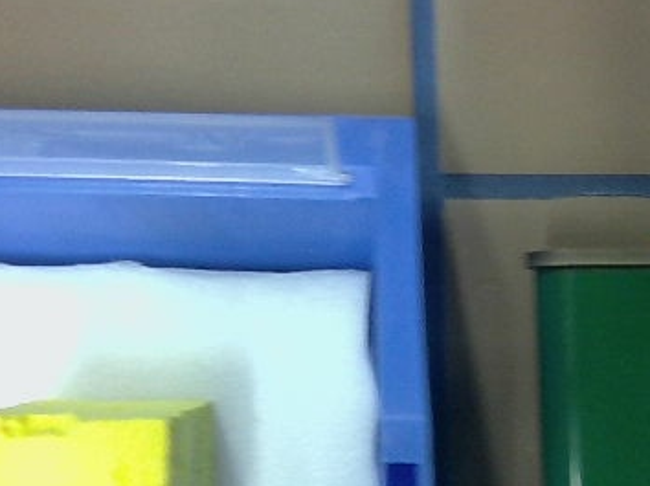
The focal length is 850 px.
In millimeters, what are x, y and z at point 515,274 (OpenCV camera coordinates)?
(68, 11, 302)

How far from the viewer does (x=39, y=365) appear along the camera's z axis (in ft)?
0.935

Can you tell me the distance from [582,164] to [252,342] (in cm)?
13.6

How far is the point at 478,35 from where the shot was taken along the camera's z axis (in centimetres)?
31.6

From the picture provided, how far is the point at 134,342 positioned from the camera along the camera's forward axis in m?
0.284

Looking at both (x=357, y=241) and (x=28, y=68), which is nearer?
(x=357, y=241)

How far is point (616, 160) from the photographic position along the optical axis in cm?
30.7

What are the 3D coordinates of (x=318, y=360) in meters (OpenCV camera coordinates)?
(-0.002, 0.038, 0.276)

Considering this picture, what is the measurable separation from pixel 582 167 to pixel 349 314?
10.5 centimetres

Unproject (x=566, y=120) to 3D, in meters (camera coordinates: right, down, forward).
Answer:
(0.089, -0.045, 0.310)

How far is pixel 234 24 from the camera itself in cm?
32.2

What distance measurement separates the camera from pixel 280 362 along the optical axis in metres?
0.278

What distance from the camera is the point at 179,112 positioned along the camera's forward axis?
0.321 meters

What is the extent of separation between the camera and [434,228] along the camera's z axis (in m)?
0.307

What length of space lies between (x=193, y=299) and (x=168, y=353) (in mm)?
19

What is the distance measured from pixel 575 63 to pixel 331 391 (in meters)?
0.151

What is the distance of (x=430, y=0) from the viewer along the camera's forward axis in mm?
317

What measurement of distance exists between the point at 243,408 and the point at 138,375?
36 millimetres

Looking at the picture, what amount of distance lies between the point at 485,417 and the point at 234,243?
4.29 inches
